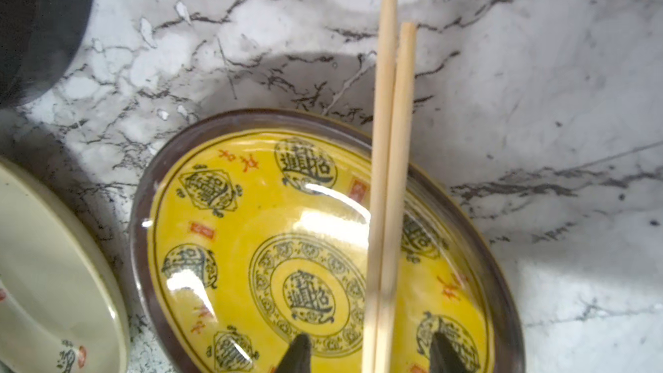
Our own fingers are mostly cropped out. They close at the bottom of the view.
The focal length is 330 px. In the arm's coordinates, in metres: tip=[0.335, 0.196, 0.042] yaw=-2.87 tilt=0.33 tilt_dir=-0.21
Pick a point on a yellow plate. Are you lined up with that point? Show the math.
Yellow plate: at (240, 211)
Where the gripper would land: (374, 350)
Offset right in the picture ≈ -0.063 m
Offset up in the picture ≈ 0.022 m
Picture right, in the arm's axes = (cos(yaw), sin(yaw)) = (cos(-2.87), sin(-2.87)) = (-0.963, -0.268)
Picture up, in the arm's axes = (-sin(yaw), cos(yaw)) = (0.268, -0.963)
Move = offset right * picture right + offset up * picture up = -0.063 * (-0.963, -0.268) + 0.022 * (0.268, -0.963) = (0.067, -0.004) m
New position = tip + move = (0.335, 0.196) + (0.067, -0.004) = (0.402, 0.192) m
Distance to move = sqrt(0.067^2 + (-0.004)^2) = 0.067 m
Lined up (within 0.02 m)? 0.067 >= 0.02, so no
